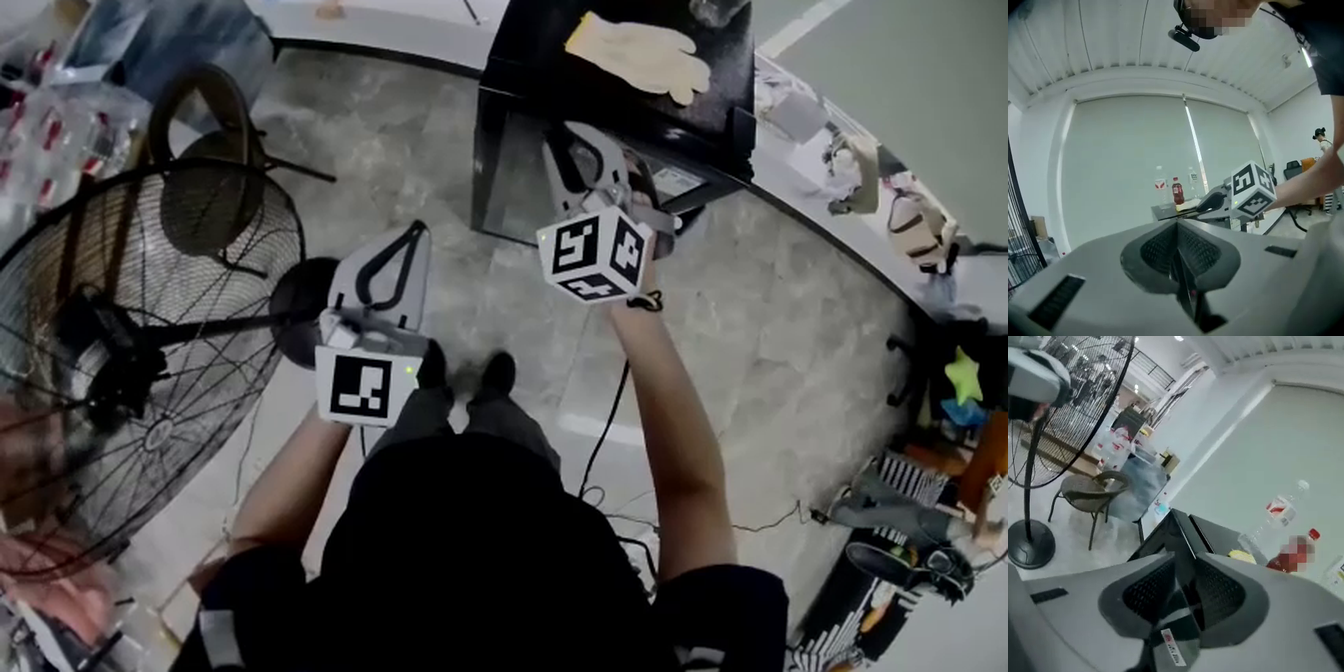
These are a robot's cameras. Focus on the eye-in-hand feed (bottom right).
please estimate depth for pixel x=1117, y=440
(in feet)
5.6 feet
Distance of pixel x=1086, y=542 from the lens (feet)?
3.3 feet
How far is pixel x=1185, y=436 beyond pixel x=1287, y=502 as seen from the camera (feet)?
4.3 feet
